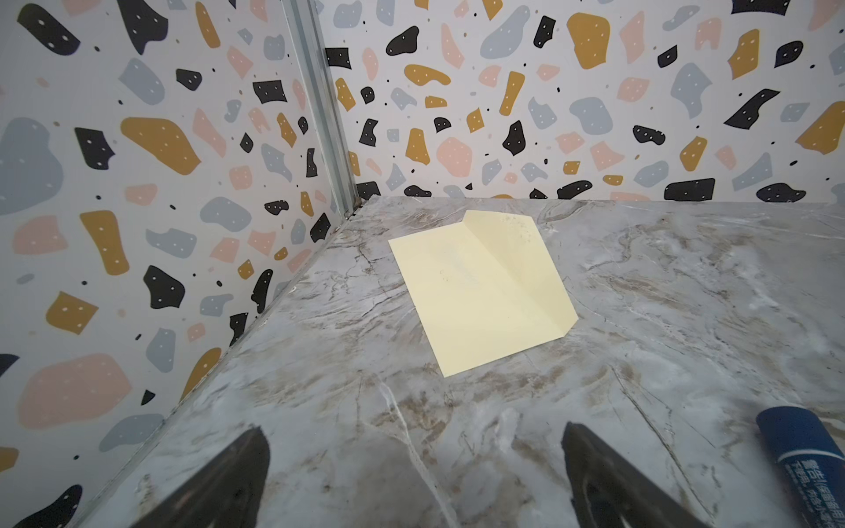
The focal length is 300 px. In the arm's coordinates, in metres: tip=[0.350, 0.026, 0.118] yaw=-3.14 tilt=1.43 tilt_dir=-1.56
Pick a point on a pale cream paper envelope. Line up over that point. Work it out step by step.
Pale cream paper envelope: pixel (479, 273)
Going straight down, the gripper lands: below the picture
Offset right in the picture ~ 0.066 m
Offset up in the picture ~ 0.225 m
Picture right, in the arm's axes = (cos(yaw), sin(yaw)) = (cos(-3.14), sin(-3.14)) = (-1.000, -0.002)
Picture up, in the arm's axes = (-sin(yaw), cos(yaw)) = (0.002, -1.000)
Move = offset right * picture right + offset up * picture up = 0.066 * (-1.000, -0.002) + 0.225 * (0.002, -1.000) = (-0.066, -0.225) m
New position = tip + move = (0.350, 0.026) + (-0.066, -0.225) = (0.284, -0.199) m
Length of the move = sqrt((-0.066)**2 + (-0.225)**2) = 0.234 m
Already lined up (within 0.02 m)? 0.234 >= 0.02, so no
